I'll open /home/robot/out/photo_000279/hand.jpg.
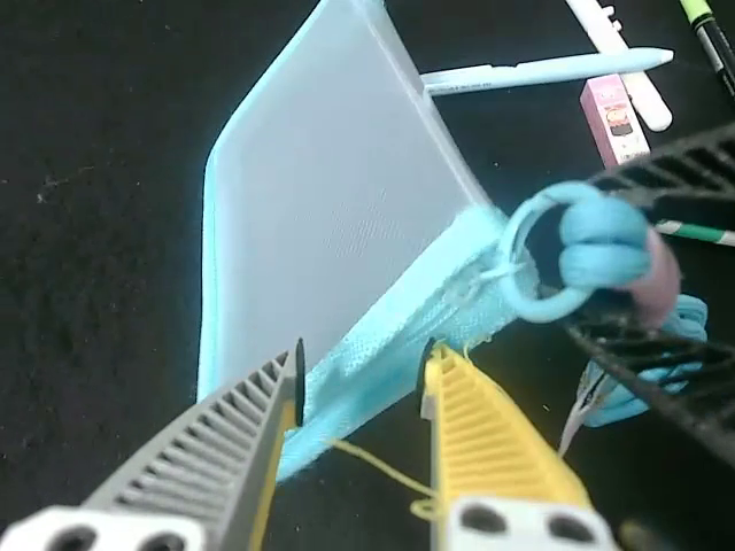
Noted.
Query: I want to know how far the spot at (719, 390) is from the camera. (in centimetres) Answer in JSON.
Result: {"answer_cm": 8.1}
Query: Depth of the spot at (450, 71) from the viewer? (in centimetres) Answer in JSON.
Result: {"answer_cm": 29.5}
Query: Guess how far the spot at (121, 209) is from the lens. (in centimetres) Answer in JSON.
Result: {"answer_cm": 31.9}
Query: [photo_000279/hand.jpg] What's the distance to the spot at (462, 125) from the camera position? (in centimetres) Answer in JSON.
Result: {"answer_cm": 28.7}
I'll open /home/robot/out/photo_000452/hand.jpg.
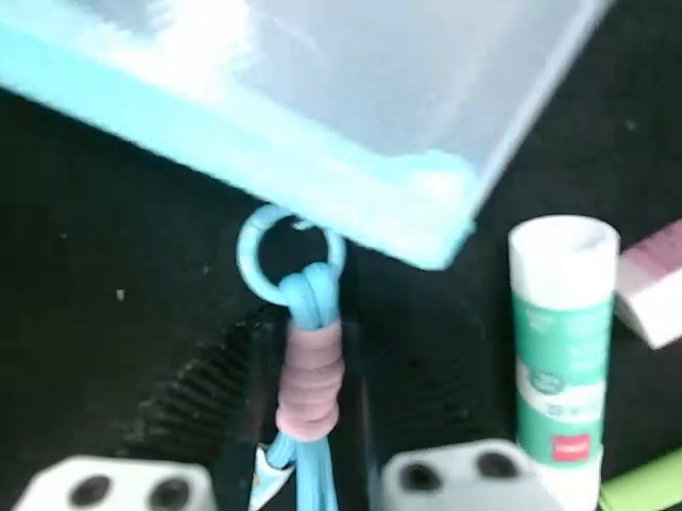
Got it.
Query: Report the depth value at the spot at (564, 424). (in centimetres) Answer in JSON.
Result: {"answer_cm": 13.3}
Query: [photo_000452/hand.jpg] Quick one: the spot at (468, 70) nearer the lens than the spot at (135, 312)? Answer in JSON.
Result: {"answer": true}
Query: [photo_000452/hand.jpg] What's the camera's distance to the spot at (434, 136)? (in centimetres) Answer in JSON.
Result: {"answer_cm": 11.4}
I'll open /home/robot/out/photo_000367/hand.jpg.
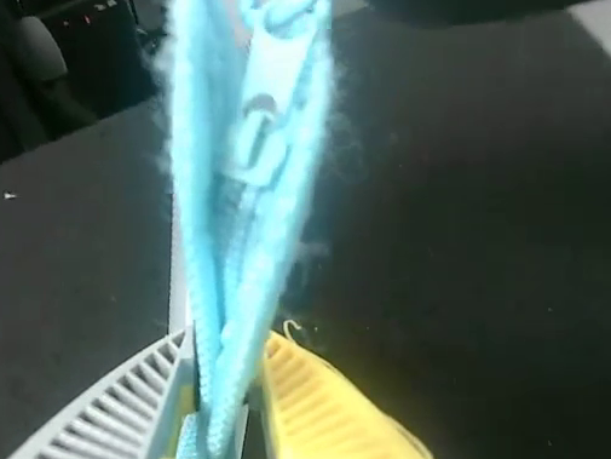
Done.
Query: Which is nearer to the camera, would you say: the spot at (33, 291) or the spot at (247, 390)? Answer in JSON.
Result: {"answer": "spot at (247, 390)"}
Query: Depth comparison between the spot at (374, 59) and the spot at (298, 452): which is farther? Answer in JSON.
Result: {"answer": "spot at (374, 59)"}
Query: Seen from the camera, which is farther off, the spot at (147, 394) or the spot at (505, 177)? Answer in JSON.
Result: {"answer": "spot at (505, 177)"}
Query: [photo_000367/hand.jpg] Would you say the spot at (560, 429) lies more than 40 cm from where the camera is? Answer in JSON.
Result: {"answer": false}
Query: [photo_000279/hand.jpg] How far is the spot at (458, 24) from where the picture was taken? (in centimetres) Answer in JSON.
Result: {"answer_cm": 31.0}
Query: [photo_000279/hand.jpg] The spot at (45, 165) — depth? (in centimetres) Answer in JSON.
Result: {"answer_cm": 34.4}
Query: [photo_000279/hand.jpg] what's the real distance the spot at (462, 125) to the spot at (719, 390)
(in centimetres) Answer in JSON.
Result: {"answer_cm": 22.8}
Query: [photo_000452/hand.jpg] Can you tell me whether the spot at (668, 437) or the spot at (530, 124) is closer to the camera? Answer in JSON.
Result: {"answer": "spot at (530, 124)"}
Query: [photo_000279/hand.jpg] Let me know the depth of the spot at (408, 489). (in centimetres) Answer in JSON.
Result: {"answer_cm": 23.3}
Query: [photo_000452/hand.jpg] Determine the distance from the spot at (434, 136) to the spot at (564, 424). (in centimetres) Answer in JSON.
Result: {"answer_cm": 8.6}
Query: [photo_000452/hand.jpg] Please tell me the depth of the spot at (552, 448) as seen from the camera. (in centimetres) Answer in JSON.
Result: {"answer_cm": 13.8}
